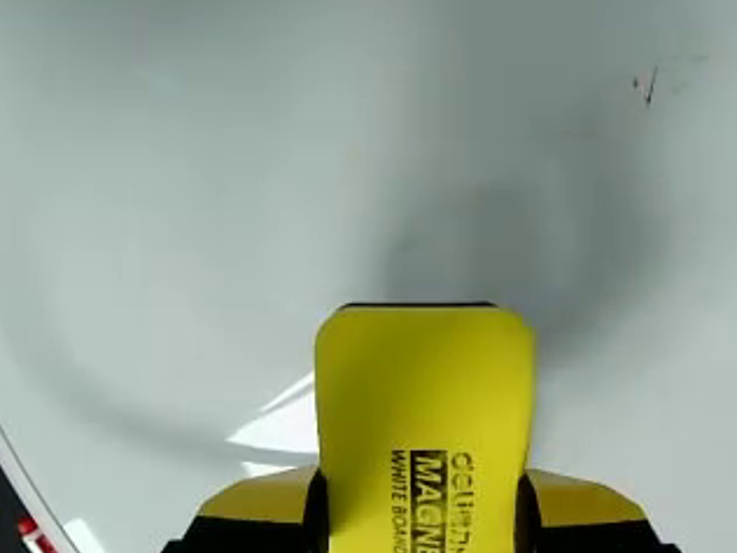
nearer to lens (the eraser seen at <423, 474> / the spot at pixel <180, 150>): the eraser seen at <423, 474>
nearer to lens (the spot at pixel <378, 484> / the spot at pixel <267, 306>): the spot at pixel <378, 484>
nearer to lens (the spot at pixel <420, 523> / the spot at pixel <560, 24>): the spot at pixel <420, 523>
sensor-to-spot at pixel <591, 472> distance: 6.5 inches
